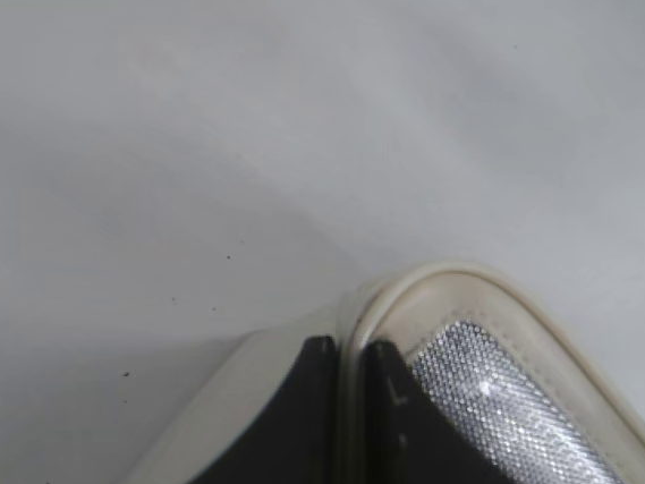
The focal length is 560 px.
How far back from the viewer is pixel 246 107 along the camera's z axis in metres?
0.27

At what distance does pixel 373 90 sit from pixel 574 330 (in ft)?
0.55

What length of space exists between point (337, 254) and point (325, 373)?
0.555 feet

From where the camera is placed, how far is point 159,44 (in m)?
0.26

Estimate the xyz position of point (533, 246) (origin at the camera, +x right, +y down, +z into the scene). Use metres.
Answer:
(0.116, 0.002, 0.305)

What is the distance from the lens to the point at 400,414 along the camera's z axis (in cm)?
8.6

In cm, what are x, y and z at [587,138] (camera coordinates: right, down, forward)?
(16.0, -6.2, 33.3)

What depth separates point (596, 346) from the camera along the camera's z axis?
1.002ft

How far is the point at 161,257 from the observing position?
241 mm

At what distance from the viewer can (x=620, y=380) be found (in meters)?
0.31

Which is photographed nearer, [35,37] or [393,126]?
[35,37]

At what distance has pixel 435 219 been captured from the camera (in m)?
0.29

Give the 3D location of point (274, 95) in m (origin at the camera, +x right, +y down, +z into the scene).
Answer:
(-0.023, -0.072, 0.273)

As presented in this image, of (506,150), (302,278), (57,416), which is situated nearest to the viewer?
(57,416)

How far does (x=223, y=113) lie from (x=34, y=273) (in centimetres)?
10.6

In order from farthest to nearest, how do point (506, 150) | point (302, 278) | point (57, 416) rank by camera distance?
point (506, 150) > point (302, 278) > point (57, 416)

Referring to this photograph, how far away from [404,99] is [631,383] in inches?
7.87

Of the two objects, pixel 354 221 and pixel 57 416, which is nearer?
pixel 57 416

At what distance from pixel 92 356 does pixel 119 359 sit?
0.01 m

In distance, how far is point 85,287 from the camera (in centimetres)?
23.0

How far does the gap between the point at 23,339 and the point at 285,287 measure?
105 millimetres

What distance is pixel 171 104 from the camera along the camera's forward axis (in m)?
0.26
